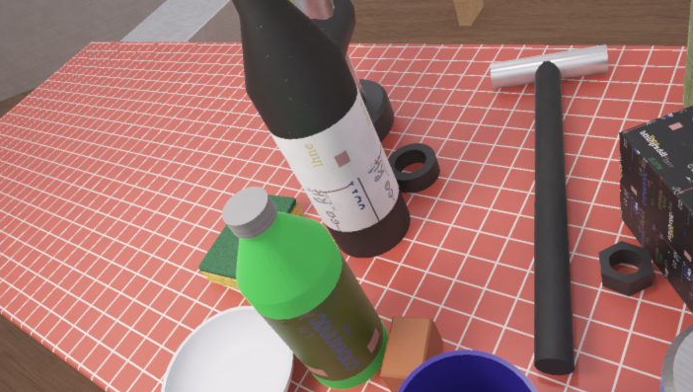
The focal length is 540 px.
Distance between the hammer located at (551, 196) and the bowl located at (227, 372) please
0.304 meters.
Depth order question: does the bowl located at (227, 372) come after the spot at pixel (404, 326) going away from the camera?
Yes.
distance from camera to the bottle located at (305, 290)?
0.328 meters.
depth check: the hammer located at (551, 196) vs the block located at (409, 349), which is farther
The hammer.
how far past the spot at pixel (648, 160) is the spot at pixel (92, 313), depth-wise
0.229 meters.
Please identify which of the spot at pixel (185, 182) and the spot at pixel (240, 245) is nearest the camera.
The spot at pixel (240, 245).
